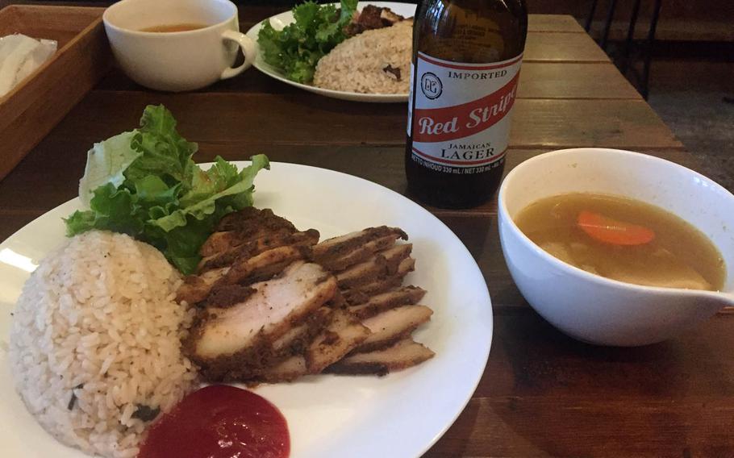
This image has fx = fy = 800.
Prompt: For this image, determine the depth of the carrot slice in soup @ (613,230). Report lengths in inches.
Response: 15.7 in.

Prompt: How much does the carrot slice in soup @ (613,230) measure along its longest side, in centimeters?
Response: 3.9 cm.

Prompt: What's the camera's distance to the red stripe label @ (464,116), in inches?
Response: 17.0 in.

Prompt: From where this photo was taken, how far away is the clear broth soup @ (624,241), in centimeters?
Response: 39.1 cm.

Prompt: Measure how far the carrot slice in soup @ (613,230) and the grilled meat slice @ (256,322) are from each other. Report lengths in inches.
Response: 7.2 in.

